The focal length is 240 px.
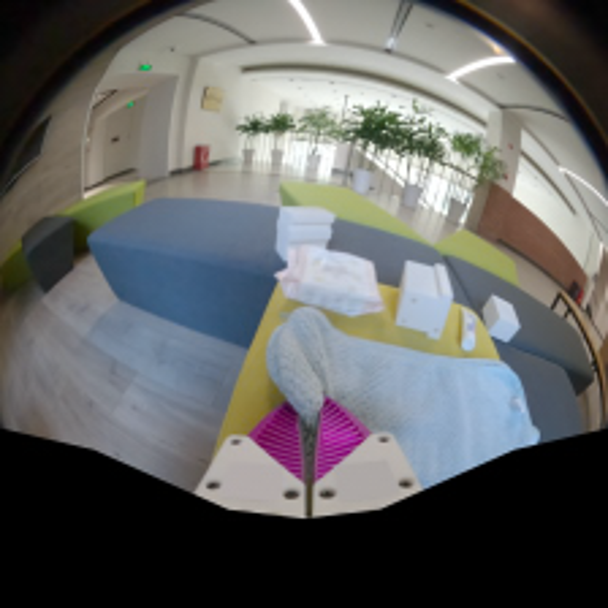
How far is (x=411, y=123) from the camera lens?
2603mm

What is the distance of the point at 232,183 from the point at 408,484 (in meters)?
3.76

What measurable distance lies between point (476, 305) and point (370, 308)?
0.42 m

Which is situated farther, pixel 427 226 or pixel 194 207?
pixel 427 226

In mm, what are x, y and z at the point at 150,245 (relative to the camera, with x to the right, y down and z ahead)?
(-423, -159, 539)

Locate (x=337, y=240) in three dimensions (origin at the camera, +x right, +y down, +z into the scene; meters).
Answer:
(0.097, -0.184, 0.671)

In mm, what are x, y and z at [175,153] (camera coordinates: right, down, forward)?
(-2549, -2956, 3424)

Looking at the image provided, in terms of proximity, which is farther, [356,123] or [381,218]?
[356,123]

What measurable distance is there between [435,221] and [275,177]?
110.00 inches

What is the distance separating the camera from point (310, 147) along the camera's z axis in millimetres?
4856

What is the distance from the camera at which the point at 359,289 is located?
32.6cm

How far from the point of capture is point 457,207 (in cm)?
333.3

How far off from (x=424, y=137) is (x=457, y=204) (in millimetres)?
1360

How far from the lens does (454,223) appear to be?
3.42 metres

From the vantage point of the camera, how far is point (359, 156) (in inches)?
145.25

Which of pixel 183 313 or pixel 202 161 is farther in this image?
pixel 202 161

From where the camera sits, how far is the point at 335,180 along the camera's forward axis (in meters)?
4.23

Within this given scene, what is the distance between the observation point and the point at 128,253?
568 millimetres

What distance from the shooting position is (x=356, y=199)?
1.18 metres

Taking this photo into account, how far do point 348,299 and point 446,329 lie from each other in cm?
17.8

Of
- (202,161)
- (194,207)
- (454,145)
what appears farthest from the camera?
(202,161)

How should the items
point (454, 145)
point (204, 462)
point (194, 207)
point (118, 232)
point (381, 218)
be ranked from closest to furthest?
1. point (204, 462)
2. point (118, 232)
3. point (194, 207)
4. point (381, 218)
5. point (454, 145)

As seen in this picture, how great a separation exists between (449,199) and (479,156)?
1.17 meters
